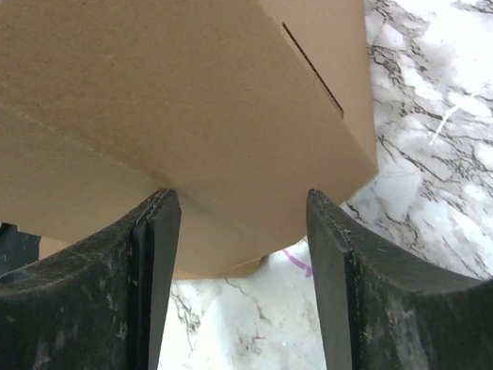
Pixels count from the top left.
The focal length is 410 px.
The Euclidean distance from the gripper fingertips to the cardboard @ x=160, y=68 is 5.9 cm.
